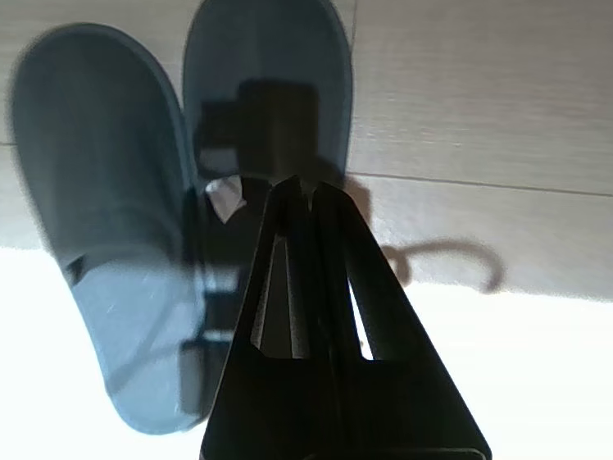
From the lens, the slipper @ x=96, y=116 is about 341 mm away.
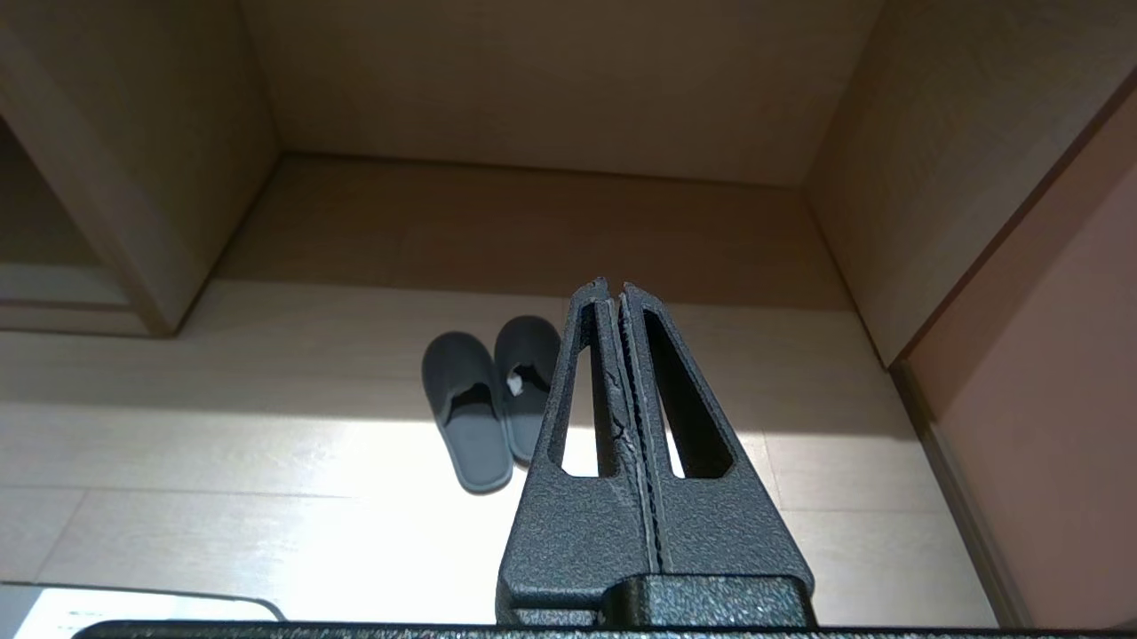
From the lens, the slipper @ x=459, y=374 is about 836 mm away.
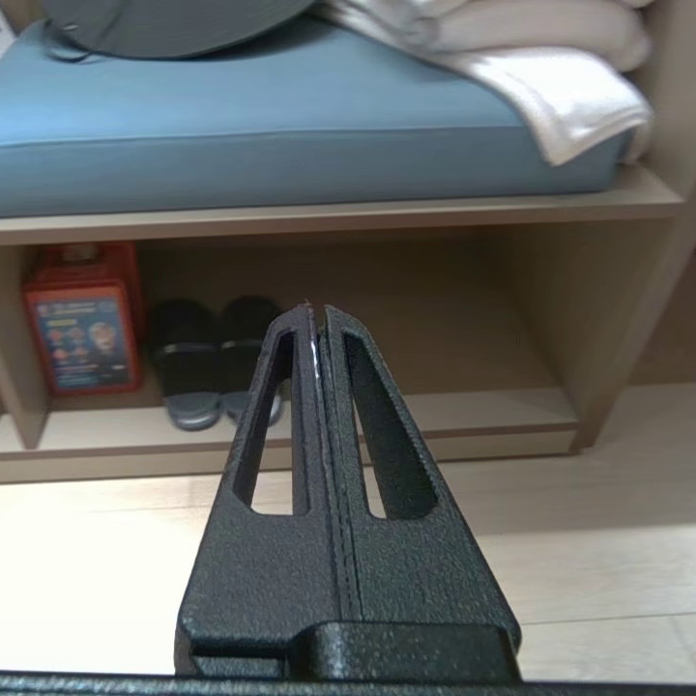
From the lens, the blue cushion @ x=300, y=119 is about 639 mm away.
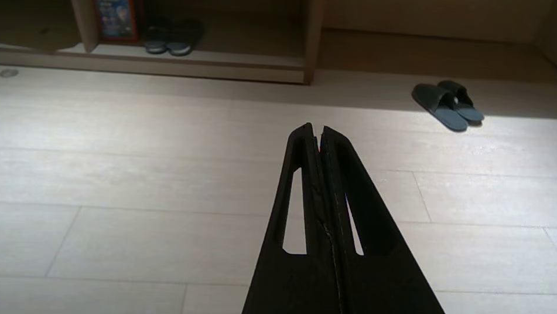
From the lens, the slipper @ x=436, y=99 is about 1380 mm away.
